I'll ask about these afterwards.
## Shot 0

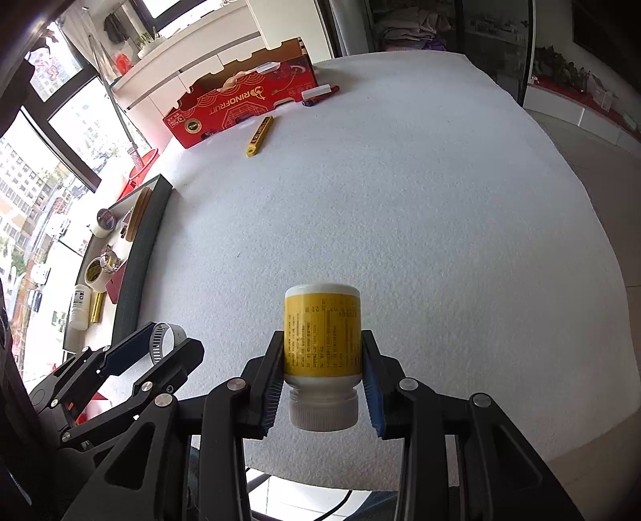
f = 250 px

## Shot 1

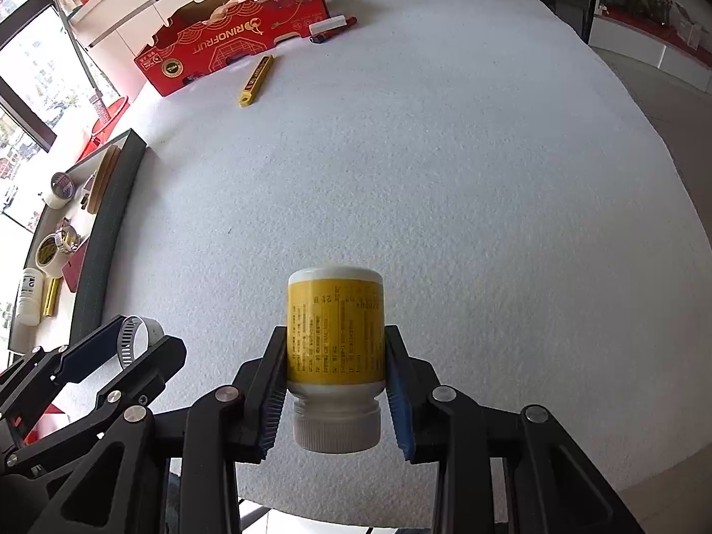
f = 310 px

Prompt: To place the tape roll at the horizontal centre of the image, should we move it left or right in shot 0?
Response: right

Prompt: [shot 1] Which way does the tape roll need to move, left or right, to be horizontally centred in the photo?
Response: right

